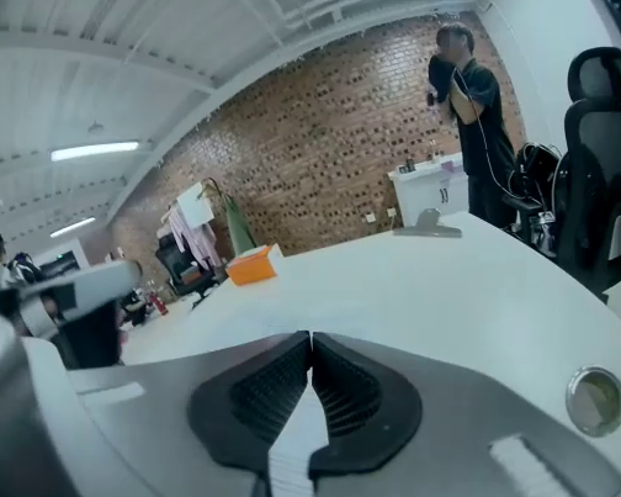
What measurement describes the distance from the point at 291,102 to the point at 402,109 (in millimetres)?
1188

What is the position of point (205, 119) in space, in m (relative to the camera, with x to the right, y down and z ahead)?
(-1.437, -1.747, 1.997)

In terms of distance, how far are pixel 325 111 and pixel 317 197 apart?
37.75 inches

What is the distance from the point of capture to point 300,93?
1653 mm

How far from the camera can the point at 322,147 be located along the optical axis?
185.1 centimetres

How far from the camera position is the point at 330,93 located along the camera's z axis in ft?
5.210

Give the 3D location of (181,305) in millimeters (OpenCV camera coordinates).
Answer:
(-2225, 1002, 2788)

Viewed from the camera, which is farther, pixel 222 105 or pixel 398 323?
pixel 222 105

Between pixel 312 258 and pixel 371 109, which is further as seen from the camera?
pixel 371 109

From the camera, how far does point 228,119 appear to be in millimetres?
1938

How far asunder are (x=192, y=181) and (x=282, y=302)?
2909mm

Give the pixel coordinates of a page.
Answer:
(288, 463)

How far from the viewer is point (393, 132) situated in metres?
1.612

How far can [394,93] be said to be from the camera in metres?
1.439

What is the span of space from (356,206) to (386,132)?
2.801 ft

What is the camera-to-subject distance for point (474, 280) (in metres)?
0.214

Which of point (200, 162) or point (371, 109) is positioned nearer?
point (371, 109)

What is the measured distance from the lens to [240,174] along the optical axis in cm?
221.1
